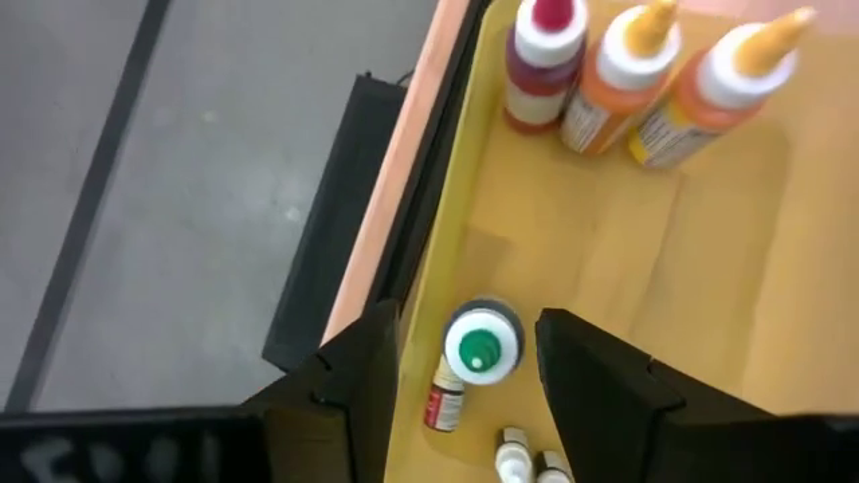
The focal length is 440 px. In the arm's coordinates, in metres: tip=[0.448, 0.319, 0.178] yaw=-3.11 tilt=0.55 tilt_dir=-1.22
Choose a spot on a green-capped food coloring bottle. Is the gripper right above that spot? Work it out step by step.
Green-capped food coloring bottle: pixel (479, 352)
Where the gripper would land: (488, 321)
Offset right in the picture ≈ -0.003 m
Offset up in the picture ≈ -0.011 m
Picture right, in the arm's axes = (cos(yaw), sin(yaw)) = (cos(-3.11), sin(-3.11)) = (-1.000, -0.032)
Picture up, in the arm's axes = (-sin(yaw), cos(yaw)) = (0.032, -1.000)
Move = offset right · picture right + offset up · picture up = -0.003 · (-1.000, -0.032) + (-0.011) · (0.032, -1.000) = (0.003, 0.011) m
Target = tip + move = (0.448, 0.319) + (0.003, 0.011) = (0.451, 0.330) m
Length of the move = √(0.003² + 0.011²) = 0.011 m
Lined up (within 0.02 m)? 0.011 < 0.02, so yes
